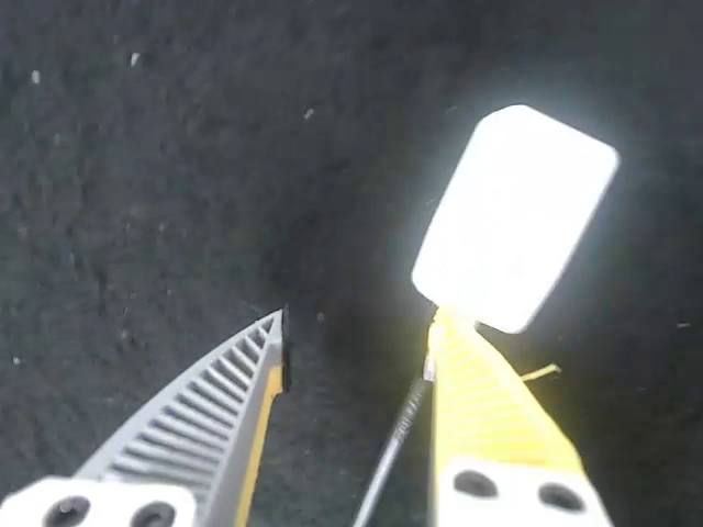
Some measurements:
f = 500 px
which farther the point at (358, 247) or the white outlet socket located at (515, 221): The point at (358, 247)
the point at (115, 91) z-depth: 144 millimetres
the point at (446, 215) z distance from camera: 133 millimetres
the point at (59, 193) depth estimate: 145 millimetres
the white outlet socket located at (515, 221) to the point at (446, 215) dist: 18 millimetres
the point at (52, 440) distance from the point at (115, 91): 103 millimetres
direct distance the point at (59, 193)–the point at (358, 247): 88 millimetres
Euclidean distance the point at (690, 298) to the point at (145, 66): 168 millimetres
